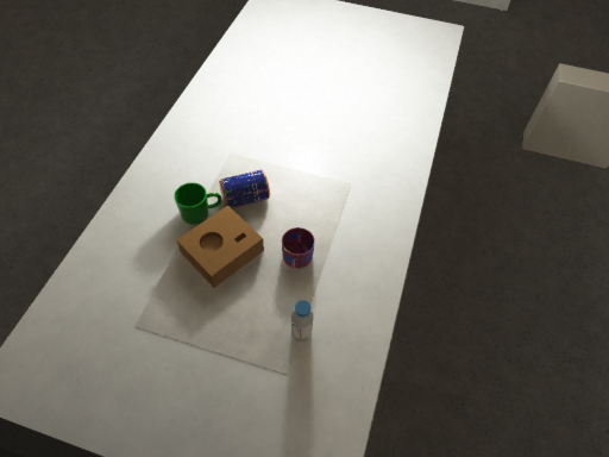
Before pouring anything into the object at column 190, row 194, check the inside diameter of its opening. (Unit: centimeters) 6.8
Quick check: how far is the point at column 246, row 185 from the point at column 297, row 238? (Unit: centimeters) 17.6
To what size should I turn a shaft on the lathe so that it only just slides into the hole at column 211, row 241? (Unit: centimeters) 5.3
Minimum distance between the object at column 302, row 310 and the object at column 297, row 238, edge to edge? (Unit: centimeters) 13.0
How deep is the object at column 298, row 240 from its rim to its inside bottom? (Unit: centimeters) 5.7
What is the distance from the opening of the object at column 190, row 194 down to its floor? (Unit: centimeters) 6.8
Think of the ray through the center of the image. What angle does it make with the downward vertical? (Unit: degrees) 35
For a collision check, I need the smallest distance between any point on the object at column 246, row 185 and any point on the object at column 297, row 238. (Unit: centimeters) 12.6
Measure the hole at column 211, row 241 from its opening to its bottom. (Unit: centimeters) 1.7
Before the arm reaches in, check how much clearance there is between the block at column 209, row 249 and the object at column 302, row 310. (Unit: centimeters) 18.4
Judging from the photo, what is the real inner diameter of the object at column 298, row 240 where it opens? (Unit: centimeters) 7.0
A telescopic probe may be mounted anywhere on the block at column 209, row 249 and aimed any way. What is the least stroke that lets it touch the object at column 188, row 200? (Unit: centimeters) 3.1
